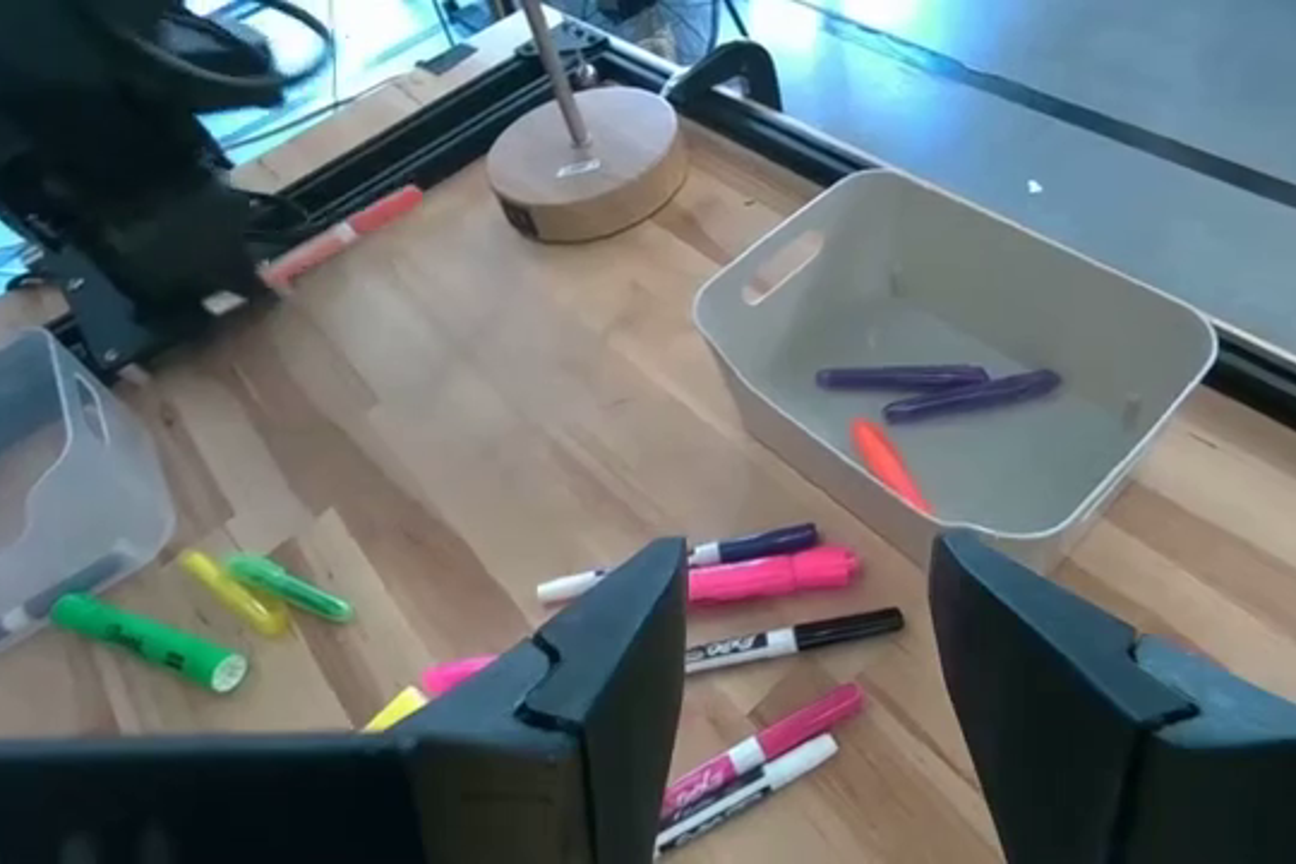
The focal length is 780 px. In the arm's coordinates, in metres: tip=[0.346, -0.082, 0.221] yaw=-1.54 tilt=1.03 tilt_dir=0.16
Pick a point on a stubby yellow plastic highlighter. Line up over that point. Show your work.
Stubby yellow plastic highlighter: pixel (262, 610)
Spot straight below the gripper: (908, 858)
Offset right in the image ≈ -0.308 m
Offset up in the image ≈ 0.116 m
Image right, in the arm's axes = (cos(yaw), sin(yaw)) = (cos(-1.54), sin(-1.54)) = (0.031, -1.000)
Image up, in the arm's axes = (-sin(yaw), cos(yaw)) = (1.000, 0.031)
Move = offset right * image right + offset up * image up = -0.308 * (0.031, -1.000) + 0.116 * (1.000, 0.031) = (0.106, 0.312) m
Goal = tip + move = (0.346, -0.082) + (0.106, 0.312) = (0.452, 0.230) m
Length of the move = sqrt(0.106^2 + 0.312^2) = 0.330 m
Lined up before moving (within 0.02 m)? 0.330 >= 0.02, so no
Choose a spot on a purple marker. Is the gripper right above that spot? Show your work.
Purple marker: pixel (1030, 385)
Spot straight below the gripper: (908, 858)
Offset right in the image ≈ 0.087 m
Offset up in the image ≈ 0.208 m
Image right, in the arm's axes = (cos(yaw), sin(yaw)) = (cos(-1.54), sin(-1.54)) = (0.031, -1.000)
Image up, in the arm's axes = (-sin(yaw), cos(yaw)) = (1.000, 0.031)
Move = offset right * image right + offset up * image up = 0.087 * (0.031, -1.000) + 0.208 * (1.000, 0.031) = (0.211, -0.081) m
Goal = tip + move = (0.346, -0.082) + (0.211, -0.081) = (0.557, -0.163) m
Length of the move = sqrt(0.211^2 + (-0.081)^2) = 0.226 m
Lined up (within 0.02 m)? 0.226 >= 0.02, so no
